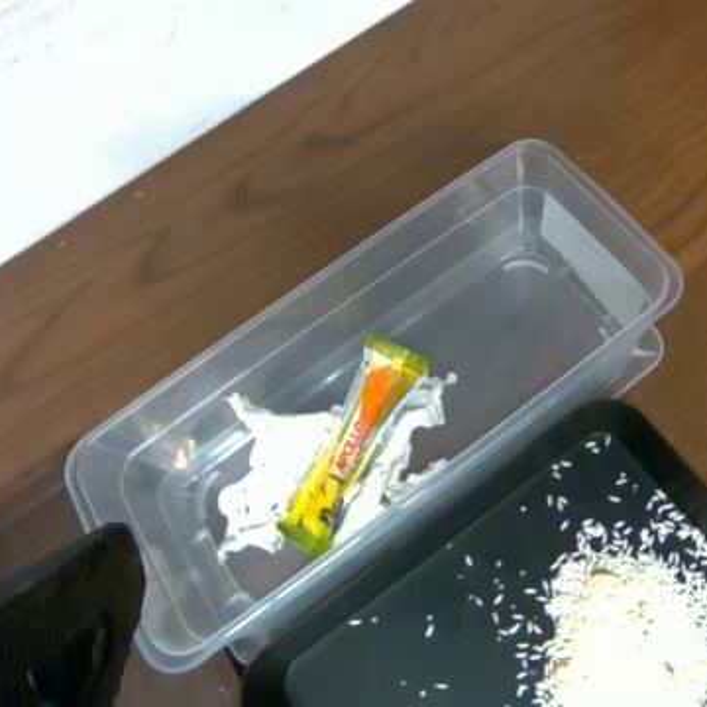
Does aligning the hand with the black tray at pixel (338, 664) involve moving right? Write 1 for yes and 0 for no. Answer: 0
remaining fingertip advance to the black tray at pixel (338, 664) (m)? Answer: 0.188
